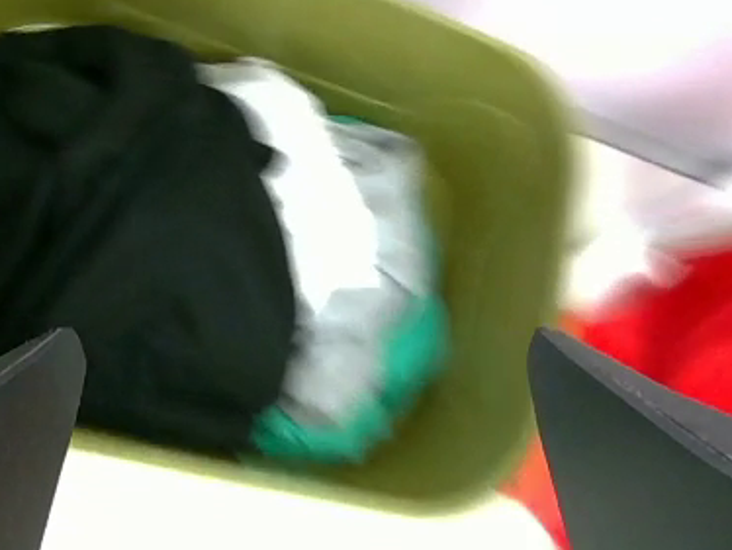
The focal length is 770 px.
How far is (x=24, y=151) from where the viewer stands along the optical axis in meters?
0.40

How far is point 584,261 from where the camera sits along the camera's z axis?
2.195 ft

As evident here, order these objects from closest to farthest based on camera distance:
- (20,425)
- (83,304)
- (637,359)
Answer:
(20,425) → (83,304) → (637,359)

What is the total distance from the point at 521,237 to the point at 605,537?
0.38 m

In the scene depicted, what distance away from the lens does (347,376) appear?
482 millimetres

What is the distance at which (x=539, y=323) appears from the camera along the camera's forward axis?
44.9cm

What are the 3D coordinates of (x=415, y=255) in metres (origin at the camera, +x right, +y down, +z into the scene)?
(0.032, -0.013, 0.514)

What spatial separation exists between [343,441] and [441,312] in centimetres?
11.1

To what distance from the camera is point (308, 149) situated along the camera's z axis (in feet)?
1.54

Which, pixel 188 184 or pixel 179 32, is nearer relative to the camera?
pixel 188 184

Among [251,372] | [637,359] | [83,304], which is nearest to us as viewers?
[83,304]

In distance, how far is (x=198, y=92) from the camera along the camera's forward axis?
17.51 inches

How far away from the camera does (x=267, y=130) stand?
0.46m

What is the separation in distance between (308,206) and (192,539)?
0.25 metres

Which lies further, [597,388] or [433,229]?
[433,229]

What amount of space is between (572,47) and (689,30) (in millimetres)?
87

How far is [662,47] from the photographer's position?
0.61m

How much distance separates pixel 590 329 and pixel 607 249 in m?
0.08

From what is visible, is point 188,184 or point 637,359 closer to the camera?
point 188,184

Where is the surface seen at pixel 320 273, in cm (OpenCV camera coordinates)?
(-2.8, -0.1, 46.5)

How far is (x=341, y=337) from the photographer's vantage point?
485 millimetres

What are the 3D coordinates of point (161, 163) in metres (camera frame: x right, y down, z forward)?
(-0.108, -0.059, 0.397)

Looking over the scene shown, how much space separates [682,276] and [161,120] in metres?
0.42
